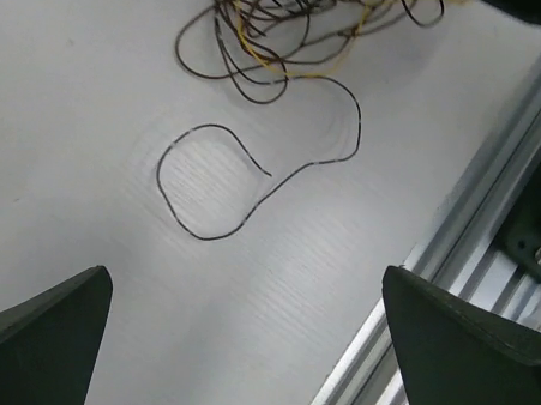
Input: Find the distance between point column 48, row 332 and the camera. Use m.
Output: about 0.102 m
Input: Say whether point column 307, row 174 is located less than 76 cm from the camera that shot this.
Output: yes
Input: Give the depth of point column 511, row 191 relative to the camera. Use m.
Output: about 0.350 m
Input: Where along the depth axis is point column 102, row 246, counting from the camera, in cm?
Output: about 27.5 cm
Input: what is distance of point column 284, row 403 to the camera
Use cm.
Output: about 30.1 cm
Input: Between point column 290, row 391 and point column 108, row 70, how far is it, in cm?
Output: about 23.2 cm
